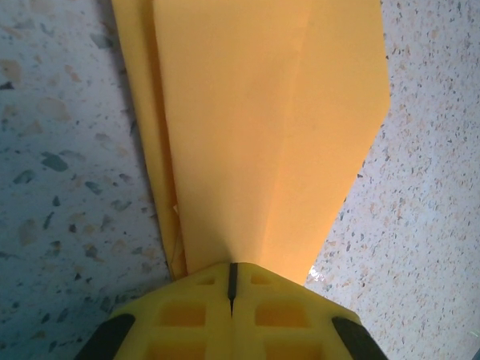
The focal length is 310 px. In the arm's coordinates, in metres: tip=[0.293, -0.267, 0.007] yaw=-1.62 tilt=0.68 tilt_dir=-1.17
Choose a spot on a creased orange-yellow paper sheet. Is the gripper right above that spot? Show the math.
Creased orange-yellow paper sheet: at (268, 119)
Spot straight below the gripper: (227, 278)
Error right in the picture ≈ 0.008 m
Error up in the picture ≈ 0.047 m
Picture right, in the arm's axes = (cos(yaw), sin(yaw)) = (cos(-1.62), sin(-1.62)) = (-0.049, -0.999)
Picture up, in the arm's axes = (-sin(yaw), cos(yaw)) = (0.999, -0.049)
Move = error right · picture right + error up · picture up = 0.008 · (-0.049, -0.999) + 0.047 · (0.999, -0.049) = (0.047, -0.010) m
Goal = tip + move = (0.293, -0.267) + (0.047, -0.010) = (0.340, -0.277) m
Length of the move = √(0.047² + (-0.010)²) = 0.048 m
Lined up (within 0.02 m)? 0.048 ≥ 0.02, so no
